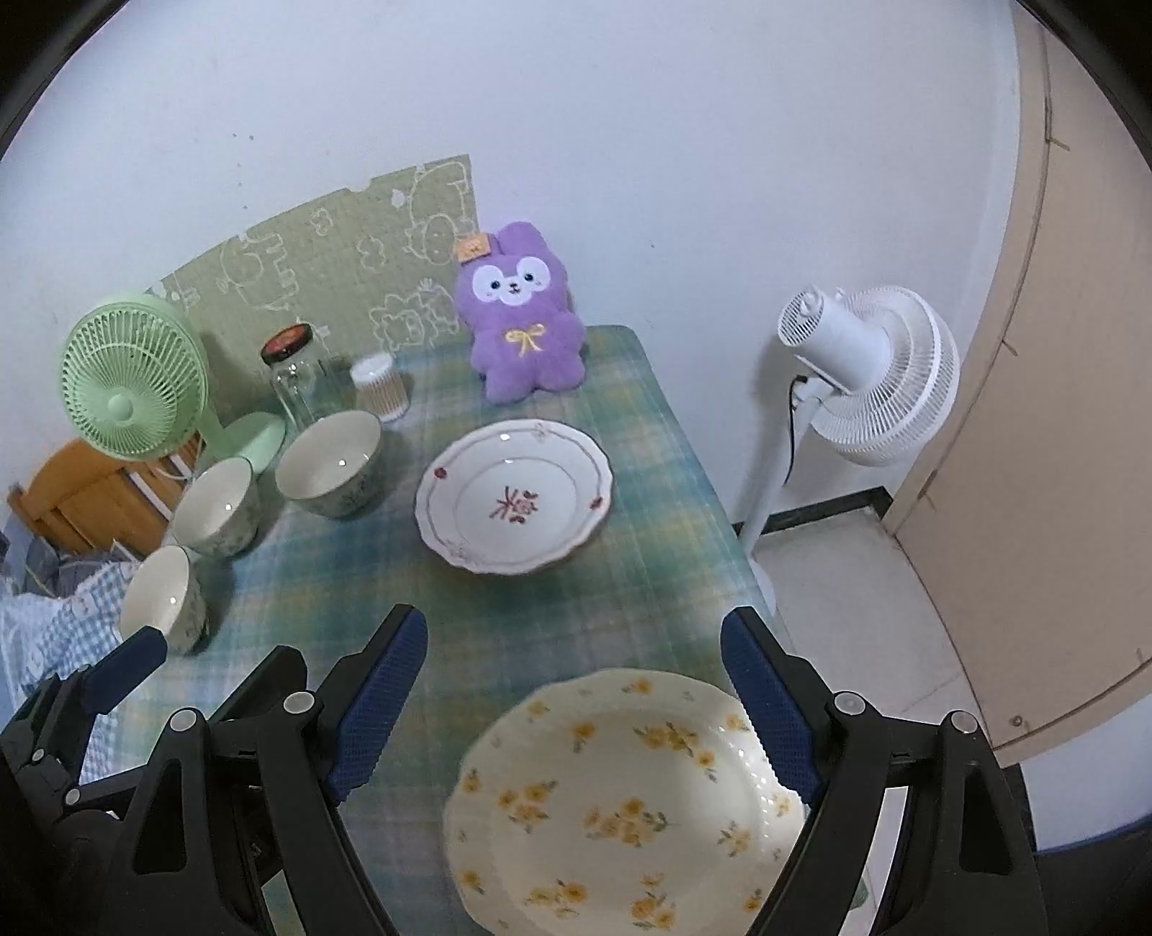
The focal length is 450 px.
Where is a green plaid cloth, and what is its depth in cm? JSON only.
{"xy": [646, 592], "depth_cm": 33.9}
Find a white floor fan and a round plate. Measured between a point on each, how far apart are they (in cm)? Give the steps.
White floor fan: pixel (878, 349), depth ≈ 48.1 cm
Round plate: pixel (518, 492), depth ≈ 41.2 cm
Gap across the image ≈ 50.9 cm
Depth gap = 48.1 - 41.2 = 6.9 cm
Distance = √(gap across the image² + depth gap²) = √(50.9² + 6.9²) = 51.4 cm
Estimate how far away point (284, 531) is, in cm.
41.6
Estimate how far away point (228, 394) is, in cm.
55.7
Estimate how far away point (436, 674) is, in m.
0.308
